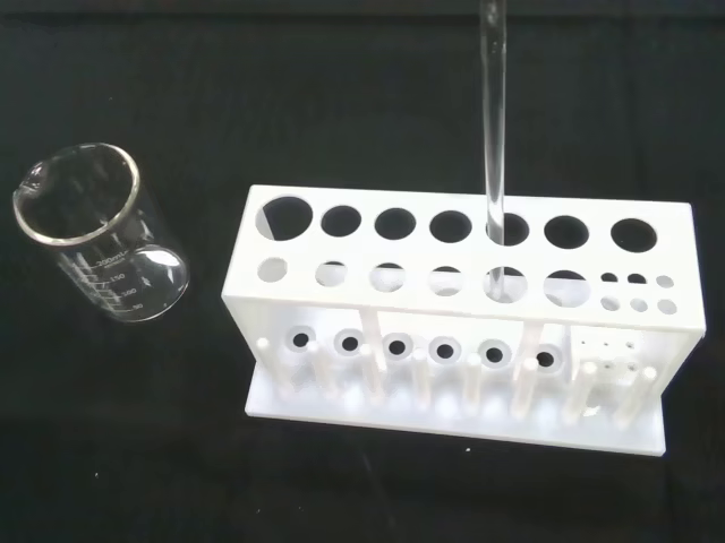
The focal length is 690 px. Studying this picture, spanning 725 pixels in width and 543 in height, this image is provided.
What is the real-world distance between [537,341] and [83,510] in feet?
0.86

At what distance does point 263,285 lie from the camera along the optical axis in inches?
13.50

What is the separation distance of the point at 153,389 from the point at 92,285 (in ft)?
0.23

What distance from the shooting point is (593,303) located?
0.32 metres

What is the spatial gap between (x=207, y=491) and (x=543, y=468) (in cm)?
18.2

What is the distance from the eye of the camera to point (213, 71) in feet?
1.83

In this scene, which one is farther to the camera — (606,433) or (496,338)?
(496,338)

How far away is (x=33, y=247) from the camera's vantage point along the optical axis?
1.586 feet

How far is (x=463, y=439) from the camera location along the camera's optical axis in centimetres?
38.4

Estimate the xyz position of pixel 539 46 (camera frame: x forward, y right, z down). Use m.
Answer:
(0.539, 0.134, -0.175)

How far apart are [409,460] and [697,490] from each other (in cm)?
14.8

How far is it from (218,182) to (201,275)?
7.8 centimetres

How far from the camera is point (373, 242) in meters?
0.35

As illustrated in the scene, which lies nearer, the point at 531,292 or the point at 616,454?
the point at 531,292

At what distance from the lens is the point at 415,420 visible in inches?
15.22

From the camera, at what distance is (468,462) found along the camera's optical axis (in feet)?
1.24

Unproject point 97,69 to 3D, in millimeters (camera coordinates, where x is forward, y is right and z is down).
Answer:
(573, -220, -167)

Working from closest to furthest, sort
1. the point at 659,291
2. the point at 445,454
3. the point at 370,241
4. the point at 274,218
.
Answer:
the point at 659,291
the point at 370,241
the point at 445,454
the point at 274,218

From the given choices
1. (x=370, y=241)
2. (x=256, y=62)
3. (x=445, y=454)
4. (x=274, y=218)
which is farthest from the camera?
(x=256, y=62)

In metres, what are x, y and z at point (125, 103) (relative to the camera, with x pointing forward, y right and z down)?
(0.549, -0.189, -0.133)

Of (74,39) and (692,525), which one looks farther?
(74,39)

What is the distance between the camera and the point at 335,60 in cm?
55.3

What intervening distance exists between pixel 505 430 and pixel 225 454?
15.7 cm
